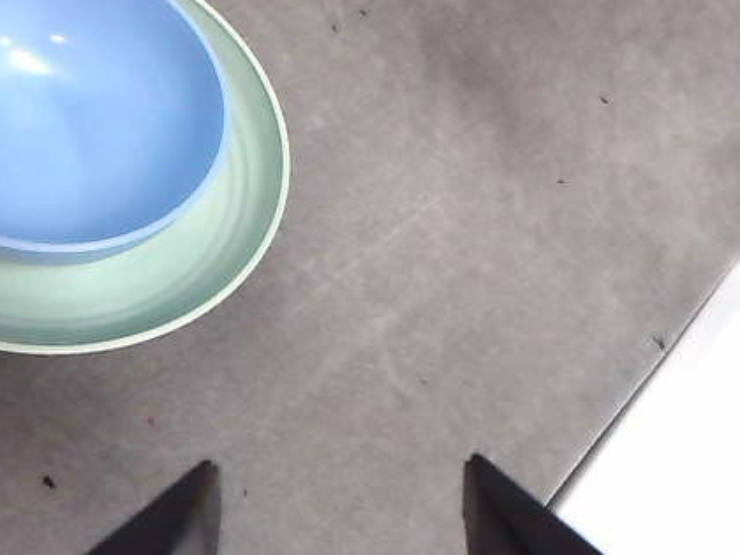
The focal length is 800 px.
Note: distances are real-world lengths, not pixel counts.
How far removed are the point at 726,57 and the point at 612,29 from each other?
0.338 ft

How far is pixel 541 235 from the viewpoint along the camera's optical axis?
17.47 inches

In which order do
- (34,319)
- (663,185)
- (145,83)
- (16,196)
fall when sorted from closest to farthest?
(34,319)
(16,196)
(145,83)
(663,185)

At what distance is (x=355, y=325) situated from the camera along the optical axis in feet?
1.227

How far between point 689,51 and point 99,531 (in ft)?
1.615

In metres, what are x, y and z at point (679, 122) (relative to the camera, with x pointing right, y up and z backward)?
(0.201, 0.101, -0.533)

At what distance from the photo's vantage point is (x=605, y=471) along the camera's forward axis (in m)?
0.397

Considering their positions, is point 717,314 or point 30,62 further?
point 717,314

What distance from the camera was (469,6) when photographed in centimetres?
49.4

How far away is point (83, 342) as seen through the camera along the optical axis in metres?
0.297

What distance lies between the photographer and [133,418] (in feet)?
1.041

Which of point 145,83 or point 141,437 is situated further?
point 145,83

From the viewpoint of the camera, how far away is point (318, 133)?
1.343 ft

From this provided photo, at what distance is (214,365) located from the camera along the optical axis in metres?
0.340

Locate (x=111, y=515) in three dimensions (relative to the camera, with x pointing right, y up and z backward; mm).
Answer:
(-97, -90, -299)

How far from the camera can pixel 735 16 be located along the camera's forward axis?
2.003ft

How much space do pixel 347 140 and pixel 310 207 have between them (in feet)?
0.155

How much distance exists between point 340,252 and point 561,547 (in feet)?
0.986

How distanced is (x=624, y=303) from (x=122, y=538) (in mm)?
393

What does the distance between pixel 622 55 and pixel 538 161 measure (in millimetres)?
128

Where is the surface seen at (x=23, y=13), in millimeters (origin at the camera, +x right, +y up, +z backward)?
(-146, 111, -336)

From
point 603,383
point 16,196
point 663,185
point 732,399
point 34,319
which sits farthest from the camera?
point 663,185

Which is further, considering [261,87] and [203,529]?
[261,87]
